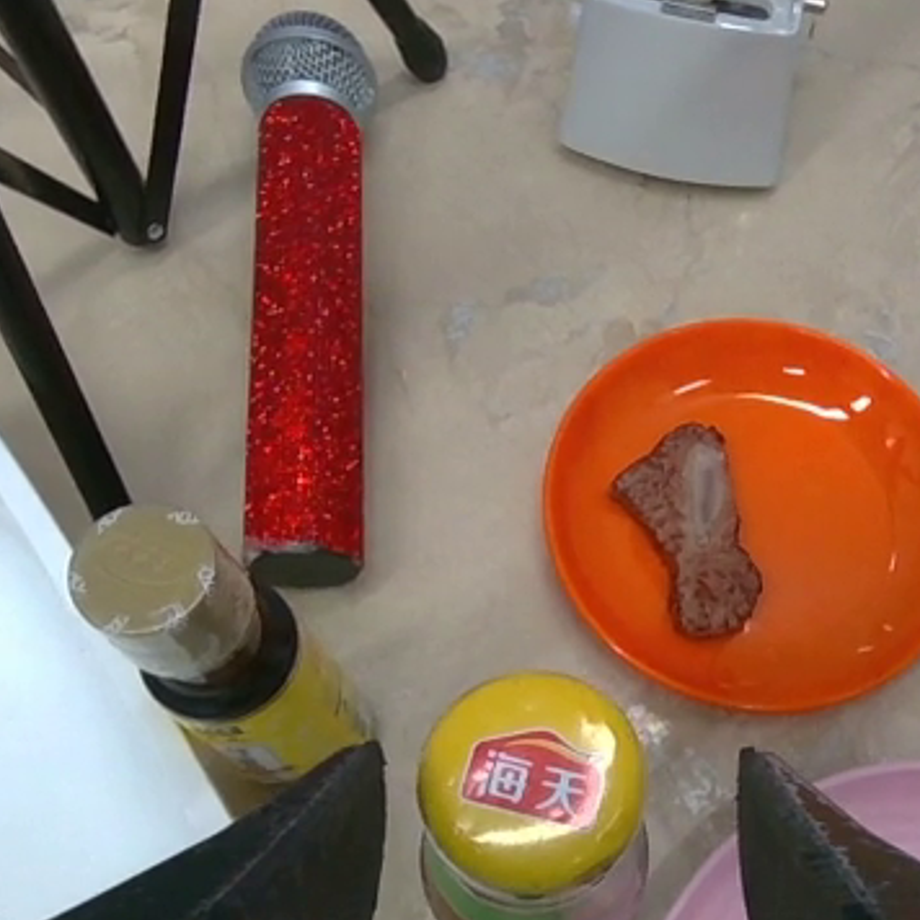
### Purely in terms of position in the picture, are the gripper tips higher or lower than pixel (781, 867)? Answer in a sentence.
In the picture, the gripper tips appear higher than pixel (781, 867).

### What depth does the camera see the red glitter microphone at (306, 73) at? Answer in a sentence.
The depth is 373 millimetres.

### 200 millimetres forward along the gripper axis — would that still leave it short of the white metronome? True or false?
true

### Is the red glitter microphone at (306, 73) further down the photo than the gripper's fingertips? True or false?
False.

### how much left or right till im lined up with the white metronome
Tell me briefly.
Roughly 37 millimetres right.

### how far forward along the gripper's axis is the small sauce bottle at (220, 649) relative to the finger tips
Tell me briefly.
About 50 millimetres, forward only.

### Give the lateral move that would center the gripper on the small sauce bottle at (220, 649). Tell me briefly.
72 millimetres left, approximately.

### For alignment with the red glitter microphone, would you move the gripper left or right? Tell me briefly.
Left, judging by the image.

